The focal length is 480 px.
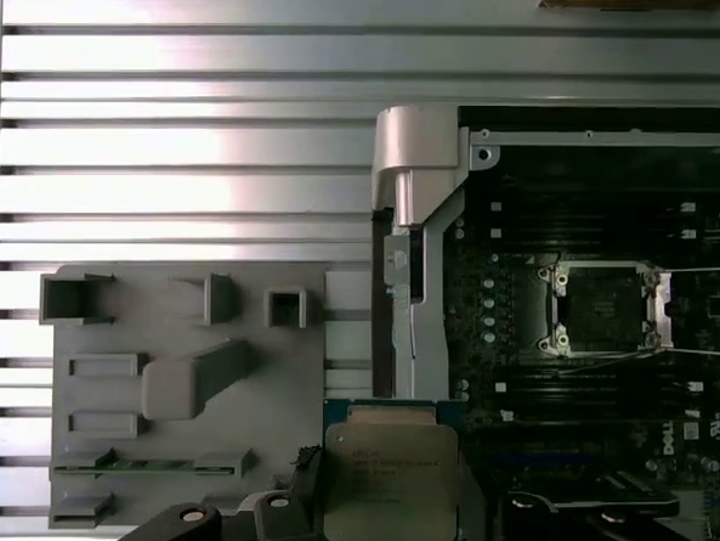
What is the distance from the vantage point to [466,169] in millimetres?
229

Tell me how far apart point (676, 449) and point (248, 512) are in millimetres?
384

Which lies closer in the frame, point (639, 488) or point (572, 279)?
point (639, 488)

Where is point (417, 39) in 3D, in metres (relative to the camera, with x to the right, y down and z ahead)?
(0.048, -0.194, 0.406)

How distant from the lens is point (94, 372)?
375 mm

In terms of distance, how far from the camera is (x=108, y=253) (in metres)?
0.40

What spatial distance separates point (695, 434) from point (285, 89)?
0.43 m

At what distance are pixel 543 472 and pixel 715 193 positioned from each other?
0.26 m

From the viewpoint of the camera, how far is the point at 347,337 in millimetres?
392

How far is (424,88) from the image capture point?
1.324 ft

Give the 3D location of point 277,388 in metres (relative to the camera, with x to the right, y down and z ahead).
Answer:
(-0.066, 0.094, 0.384)

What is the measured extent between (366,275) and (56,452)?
286mm

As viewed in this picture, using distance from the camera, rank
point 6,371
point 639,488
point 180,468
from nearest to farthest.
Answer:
point 639,488, point 180,468, point 6,371

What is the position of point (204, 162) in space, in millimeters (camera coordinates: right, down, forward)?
(-129, -90, 400)

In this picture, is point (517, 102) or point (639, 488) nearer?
point (639, 488)

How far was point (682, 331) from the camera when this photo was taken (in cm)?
37.2

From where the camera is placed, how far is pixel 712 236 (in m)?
0.38

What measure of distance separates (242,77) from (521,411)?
1.153 feet

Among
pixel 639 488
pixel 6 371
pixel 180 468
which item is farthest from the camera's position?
pixel 6 371

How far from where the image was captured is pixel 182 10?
0.41m

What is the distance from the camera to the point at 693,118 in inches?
8.96

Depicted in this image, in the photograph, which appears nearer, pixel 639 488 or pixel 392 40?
pixel 639 488

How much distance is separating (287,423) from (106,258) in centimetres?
20.1
